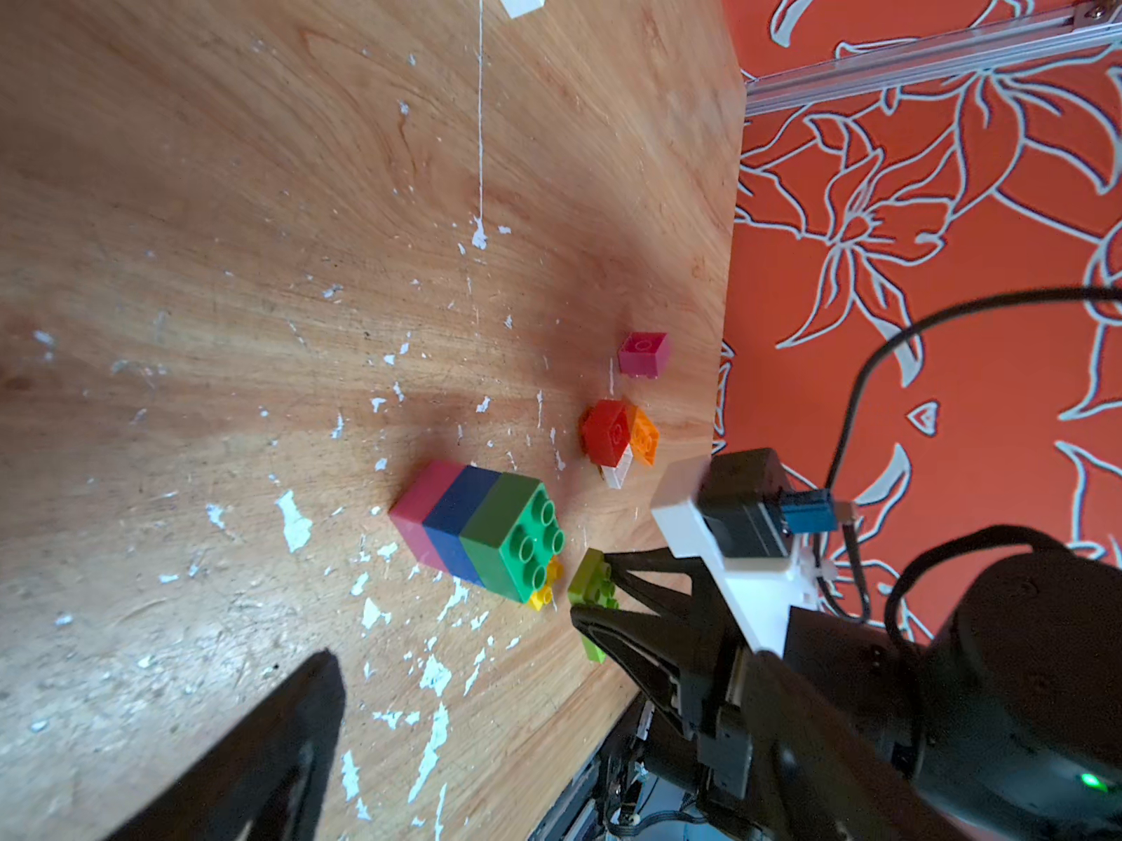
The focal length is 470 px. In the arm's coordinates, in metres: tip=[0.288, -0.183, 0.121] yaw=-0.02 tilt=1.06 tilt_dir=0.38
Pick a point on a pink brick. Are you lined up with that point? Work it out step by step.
Pink brick: at (641, 352)
Going straight down, the gripper lands at: (260, 556)
Error right in the image ≈ 0.279 m
Error up in the image ≈ 0.058 m
Image right, in the arm's axes = (cos(yaw), sin(yaw)) = (cos(-0.02), sin(-0.02)) = (1.000, -0.020)
Image up, in the arm's axes = (-sin(yaw), cos(yaw)) = (0.020, 1.000)
Move = error right * image right + error up * image up = 0.279 * (1.000, -0.020) + 0.058 * (0.020, 1.000) = (0.280, 0.052) m
Goal = tip + move = (0.288, -0.183) + (0.280, 0.052) = (0.568, -0.131) m
Length of the move = sqrt(0.280^2 + 0.052^2) = 0.285 m
Lined up (within 0.02 m)? 0.285 >= 0.02, so no
